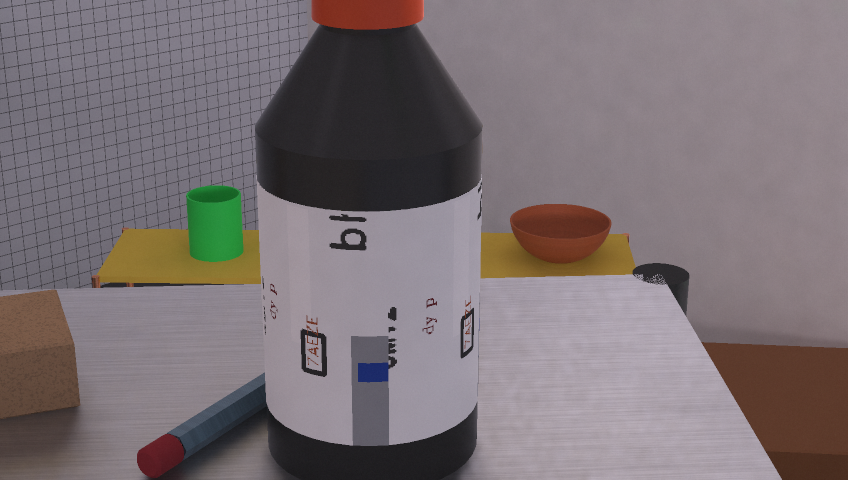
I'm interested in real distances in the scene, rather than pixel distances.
| dist pixel x=545, y=270 to pixel x=290, y=219 | 5.8 feet. |
| direct distance the bottle seen at x=370, y=252–pixel x=81, y=39 | 12.3 feet. |
| the bottle seen at x=370, y=252 camera range | 1.2 feet. |
